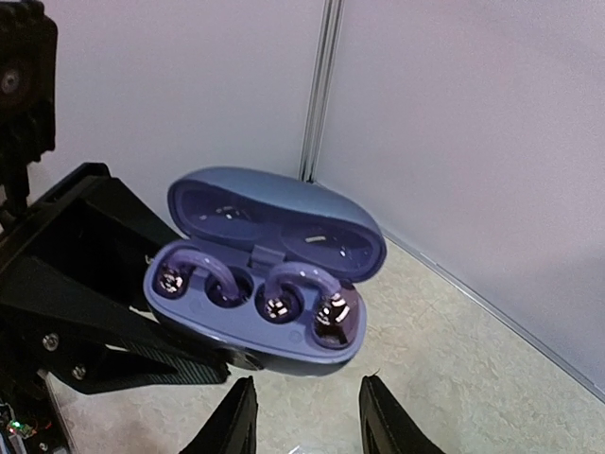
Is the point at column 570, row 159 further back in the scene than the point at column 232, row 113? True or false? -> False.
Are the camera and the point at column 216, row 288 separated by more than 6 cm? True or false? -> True.
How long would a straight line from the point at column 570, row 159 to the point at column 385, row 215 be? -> Roughly 43.2 cm.
